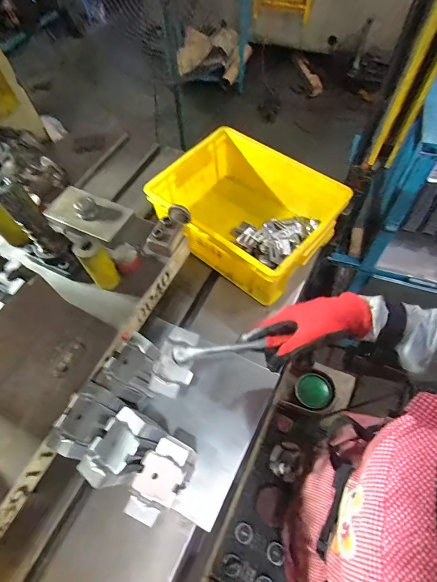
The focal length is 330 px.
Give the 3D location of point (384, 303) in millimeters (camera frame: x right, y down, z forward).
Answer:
(206, 16, 405)

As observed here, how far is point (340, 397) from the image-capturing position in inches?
26.82

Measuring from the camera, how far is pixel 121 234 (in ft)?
1.942

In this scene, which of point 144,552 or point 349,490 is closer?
point 349,490

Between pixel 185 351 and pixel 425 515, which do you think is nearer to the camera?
pixel 425 515

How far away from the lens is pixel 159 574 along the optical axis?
48.6 centimetres

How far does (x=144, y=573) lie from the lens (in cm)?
48.8

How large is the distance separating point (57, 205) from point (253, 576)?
0.746 meters

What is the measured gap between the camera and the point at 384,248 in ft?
3.569

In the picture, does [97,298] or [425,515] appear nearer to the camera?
[425,515]

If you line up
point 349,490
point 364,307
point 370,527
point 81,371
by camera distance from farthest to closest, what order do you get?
point 81,371 > point 364,307 > point 349,490 > point 370,527

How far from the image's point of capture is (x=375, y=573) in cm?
23.4

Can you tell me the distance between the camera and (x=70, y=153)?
0.962 metres

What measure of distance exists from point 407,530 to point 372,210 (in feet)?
3.571

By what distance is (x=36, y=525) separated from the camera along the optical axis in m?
0.508

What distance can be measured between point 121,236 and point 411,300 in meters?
0.907

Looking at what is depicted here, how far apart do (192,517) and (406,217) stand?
105.4 centimetres

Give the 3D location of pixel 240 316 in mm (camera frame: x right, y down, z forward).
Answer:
(44, 51, 657)

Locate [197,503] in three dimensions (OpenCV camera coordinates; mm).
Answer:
(-32, 326, 502)

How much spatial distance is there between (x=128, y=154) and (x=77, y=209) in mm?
400

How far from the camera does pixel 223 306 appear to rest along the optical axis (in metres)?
0.666

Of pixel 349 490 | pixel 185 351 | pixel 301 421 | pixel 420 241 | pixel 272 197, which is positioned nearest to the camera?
pixel 349 490

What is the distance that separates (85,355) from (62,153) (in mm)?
718
